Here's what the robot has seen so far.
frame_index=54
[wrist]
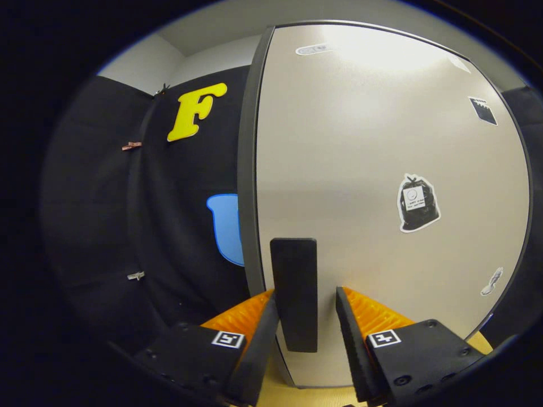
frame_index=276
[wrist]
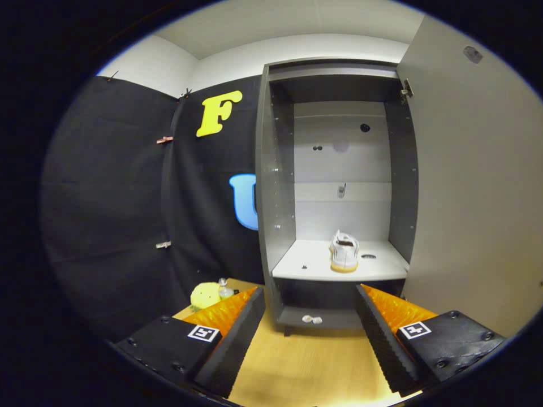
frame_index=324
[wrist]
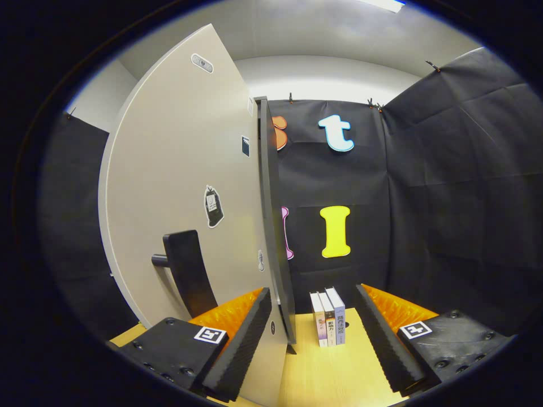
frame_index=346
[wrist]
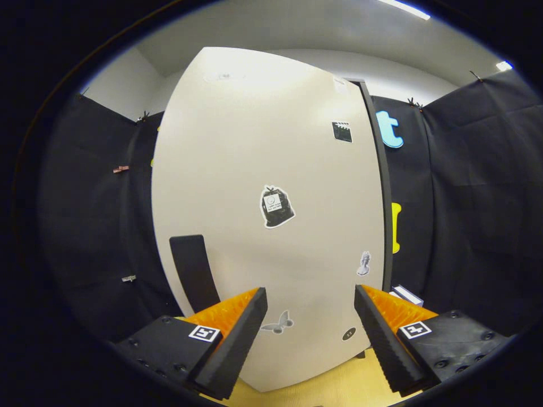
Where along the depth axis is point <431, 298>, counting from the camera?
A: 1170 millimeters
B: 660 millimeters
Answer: B
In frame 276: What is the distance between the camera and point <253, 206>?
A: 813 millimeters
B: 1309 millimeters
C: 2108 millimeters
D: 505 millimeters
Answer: A
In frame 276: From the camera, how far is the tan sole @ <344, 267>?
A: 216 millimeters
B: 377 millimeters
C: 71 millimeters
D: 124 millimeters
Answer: B
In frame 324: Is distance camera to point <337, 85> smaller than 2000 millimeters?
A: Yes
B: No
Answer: A
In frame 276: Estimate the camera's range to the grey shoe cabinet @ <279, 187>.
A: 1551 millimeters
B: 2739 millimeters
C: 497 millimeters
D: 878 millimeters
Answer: C
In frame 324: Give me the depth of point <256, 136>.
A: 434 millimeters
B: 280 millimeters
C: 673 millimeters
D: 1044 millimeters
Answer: A
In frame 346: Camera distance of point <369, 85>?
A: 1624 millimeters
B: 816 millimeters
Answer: B
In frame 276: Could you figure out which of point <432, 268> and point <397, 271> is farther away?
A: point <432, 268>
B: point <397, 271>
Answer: B
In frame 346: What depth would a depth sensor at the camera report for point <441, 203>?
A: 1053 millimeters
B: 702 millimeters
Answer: B
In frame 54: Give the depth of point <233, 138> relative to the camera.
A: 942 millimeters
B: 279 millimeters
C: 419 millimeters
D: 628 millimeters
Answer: D
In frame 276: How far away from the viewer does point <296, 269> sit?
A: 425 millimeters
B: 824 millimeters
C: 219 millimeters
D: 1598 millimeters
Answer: A
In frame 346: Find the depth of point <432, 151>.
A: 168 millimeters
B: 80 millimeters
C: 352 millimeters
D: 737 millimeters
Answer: D
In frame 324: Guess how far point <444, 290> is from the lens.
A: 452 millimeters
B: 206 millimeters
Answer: A
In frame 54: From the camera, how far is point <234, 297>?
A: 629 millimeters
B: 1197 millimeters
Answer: A
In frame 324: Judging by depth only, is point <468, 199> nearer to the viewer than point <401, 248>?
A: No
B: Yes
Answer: B
